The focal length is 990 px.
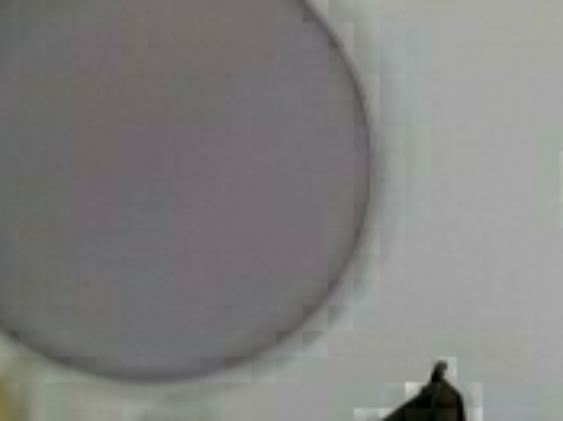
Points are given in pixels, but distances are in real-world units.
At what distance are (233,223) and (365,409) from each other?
0.128 metres

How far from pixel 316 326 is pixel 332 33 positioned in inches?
6.46

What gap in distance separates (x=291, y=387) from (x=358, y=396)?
0.126 feet

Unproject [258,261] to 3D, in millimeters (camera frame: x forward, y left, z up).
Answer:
(561, 12, -29)

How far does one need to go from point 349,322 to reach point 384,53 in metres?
0.155

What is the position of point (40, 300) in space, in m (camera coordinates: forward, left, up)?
(0.567, 0.131, -0.050)

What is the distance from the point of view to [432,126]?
1.838 feet

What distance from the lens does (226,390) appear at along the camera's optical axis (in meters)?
0.566

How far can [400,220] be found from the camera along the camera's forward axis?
1.839ft

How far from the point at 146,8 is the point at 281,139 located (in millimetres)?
102

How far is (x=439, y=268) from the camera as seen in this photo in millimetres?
556

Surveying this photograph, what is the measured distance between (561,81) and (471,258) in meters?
0.113

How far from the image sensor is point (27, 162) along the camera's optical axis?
0.568 m

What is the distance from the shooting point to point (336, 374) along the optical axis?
0.559 m

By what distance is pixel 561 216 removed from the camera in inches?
21.59

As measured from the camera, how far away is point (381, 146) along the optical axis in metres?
0.563

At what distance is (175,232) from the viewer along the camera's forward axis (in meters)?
0.564

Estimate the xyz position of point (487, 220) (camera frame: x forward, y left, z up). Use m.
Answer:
(0.554, -0.117, -0.005)
